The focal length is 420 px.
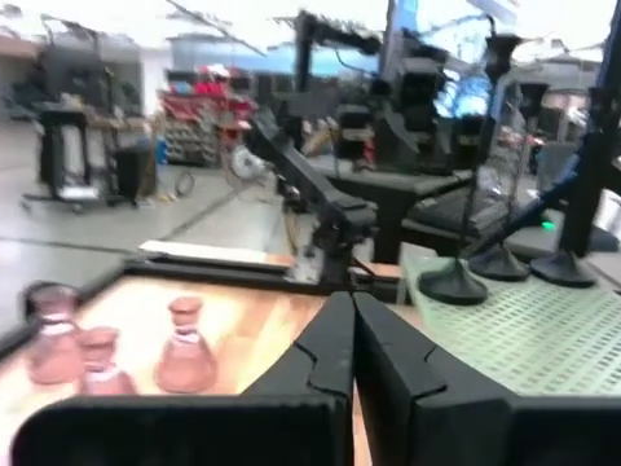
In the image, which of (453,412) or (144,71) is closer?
(453,412)

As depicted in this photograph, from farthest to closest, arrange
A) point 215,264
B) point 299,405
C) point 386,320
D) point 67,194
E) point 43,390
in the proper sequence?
point 67,194 > point 215,264 > point 43,390 > point 386,320 > point 299,405

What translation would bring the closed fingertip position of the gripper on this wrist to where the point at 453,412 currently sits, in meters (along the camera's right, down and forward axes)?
(0.005, 0.000, -0.062)

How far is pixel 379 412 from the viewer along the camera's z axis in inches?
3.06

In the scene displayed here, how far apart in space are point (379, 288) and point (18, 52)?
17.086 feet

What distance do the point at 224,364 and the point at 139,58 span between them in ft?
15.003

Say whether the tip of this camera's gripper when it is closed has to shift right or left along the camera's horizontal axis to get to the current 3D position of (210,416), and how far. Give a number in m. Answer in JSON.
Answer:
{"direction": "left", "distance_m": 0.019}

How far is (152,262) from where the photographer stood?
76.6 cm

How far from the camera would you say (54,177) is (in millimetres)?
3730

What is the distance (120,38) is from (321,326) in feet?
16.376

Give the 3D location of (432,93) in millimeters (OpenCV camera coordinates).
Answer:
(164, -186, 560)

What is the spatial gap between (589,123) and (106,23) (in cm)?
477.7

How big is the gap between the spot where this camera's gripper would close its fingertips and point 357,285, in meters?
0.615

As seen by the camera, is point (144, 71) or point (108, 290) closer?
point (108, 290)

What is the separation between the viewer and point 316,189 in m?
0.694

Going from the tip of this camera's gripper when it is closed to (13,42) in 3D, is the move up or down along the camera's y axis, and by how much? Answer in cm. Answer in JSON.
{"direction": "up", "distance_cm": 199.0}

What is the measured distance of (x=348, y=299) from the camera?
0.329 feet

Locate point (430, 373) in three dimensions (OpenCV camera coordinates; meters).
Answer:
(0.018, 0.022, 0.064)

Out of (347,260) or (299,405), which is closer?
(299,405)

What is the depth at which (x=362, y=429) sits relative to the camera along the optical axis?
43.7 centimetres

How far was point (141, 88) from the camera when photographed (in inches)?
172.28

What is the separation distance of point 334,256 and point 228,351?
242mm

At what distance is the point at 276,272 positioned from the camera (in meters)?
0.753

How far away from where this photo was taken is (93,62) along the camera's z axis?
426.7 cm

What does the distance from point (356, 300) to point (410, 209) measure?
893mm

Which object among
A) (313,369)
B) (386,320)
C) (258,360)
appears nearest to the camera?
(313,369)

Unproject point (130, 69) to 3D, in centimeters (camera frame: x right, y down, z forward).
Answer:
(-186.2, -168.8, 432.4)
